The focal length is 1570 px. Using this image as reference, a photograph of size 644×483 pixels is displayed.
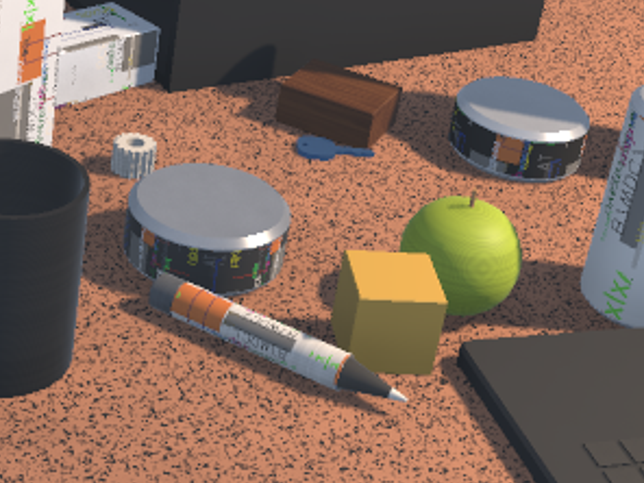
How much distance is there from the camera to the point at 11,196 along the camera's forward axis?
73.0 centimetres

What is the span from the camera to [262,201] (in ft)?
2.699

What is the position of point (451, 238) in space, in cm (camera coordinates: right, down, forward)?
(6.5, -0.2, 78.9)

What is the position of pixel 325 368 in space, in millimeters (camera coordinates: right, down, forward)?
(2, 59, 741)

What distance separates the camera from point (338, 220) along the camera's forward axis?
889 millimetres

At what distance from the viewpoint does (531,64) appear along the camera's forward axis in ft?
3.697

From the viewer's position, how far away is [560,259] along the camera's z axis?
890 millimetres

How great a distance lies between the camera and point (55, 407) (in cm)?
70.6

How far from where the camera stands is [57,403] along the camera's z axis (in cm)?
70.9

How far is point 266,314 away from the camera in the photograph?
31.36 inches

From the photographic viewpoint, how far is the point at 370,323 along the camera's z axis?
2.462 feet
